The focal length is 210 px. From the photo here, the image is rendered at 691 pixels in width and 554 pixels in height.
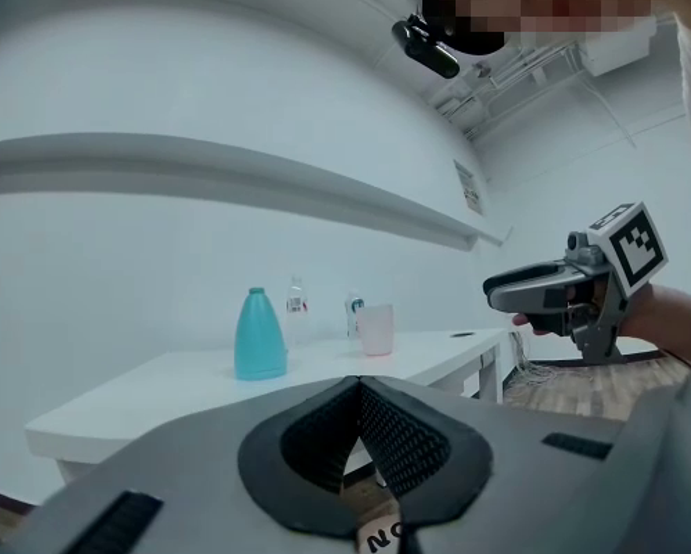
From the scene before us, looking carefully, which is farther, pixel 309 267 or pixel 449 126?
pixel 449 126

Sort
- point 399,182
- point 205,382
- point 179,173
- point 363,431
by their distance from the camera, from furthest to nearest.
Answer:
point 399,182, point 179,173, point 205,382, point 363,431

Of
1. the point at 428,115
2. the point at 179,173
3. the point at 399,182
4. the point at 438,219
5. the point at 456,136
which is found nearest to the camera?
the point at 179,173

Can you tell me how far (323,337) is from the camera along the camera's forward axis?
88.9cm

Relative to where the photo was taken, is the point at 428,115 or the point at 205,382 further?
the point at 428,115

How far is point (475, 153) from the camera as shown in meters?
2.330

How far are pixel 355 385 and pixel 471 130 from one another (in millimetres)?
3399

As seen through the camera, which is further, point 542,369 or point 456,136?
point 456,136

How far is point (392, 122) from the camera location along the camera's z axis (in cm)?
132.9

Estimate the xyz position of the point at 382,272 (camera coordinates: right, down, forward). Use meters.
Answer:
(0.208, -0.027, 1.151)

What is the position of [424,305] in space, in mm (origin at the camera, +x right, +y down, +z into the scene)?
(509, 185, 1290)

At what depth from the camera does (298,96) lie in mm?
910

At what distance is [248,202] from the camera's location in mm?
838

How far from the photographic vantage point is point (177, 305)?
0.624 metres

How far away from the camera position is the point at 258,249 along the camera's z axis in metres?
0.822

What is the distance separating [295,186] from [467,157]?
222.8cm

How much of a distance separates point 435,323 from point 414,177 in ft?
3.273

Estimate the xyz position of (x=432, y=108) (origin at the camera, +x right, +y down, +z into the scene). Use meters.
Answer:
(0.996, -1.978, 1.929)

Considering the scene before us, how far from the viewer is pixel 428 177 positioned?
139.2cm

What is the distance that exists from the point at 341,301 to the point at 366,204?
0.607m

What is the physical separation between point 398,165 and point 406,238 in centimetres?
48.1

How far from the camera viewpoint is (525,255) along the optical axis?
1.810 metres

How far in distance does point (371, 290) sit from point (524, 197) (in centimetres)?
223.0
